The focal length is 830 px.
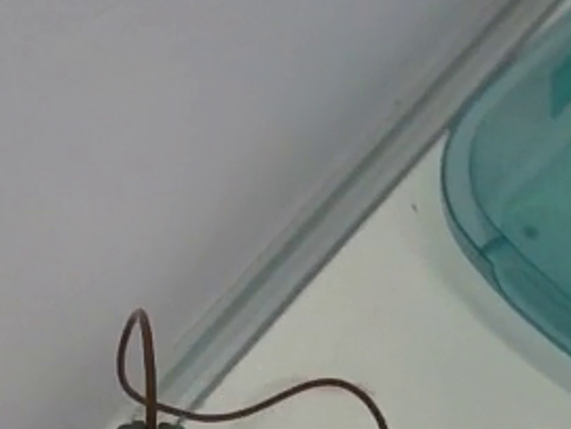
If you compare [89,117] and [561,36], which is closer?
[89,117]

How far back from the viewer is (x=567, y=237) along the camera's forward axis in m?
0.55

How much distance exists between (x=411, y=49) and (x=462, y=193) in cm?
17.5

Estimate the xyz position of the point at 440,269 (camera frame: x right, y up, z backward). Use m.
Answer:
(0.100, -0.037, -0.562)

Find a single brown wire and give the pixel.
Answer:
(265,404)

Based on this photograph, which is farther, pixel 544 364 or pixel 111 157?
pixel 544 364

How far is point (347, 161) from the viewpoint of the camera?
0.64 m

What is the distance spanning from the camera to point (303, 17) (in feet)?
1.64

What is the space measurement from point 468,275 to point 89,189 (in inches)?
10.21

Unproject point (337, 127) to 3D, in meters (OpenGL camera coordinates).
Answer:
(0.034, 0.059, -0.608)

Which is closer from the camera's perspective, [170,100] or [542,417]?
[170,100]

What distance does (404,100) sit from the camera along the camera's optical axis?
2.171ft

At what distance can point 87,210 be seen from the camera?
43.4 centimetres

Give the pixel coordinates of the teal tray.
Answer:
(538, 258)

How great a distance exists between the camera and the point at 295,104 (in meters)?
0.55

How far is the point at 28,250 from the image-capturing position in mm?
412

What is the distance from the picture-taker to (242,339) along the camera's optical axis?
56.0 cm

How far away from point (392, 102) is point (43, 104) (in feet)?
1.11

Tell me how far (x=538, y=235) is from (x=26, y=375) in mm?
332
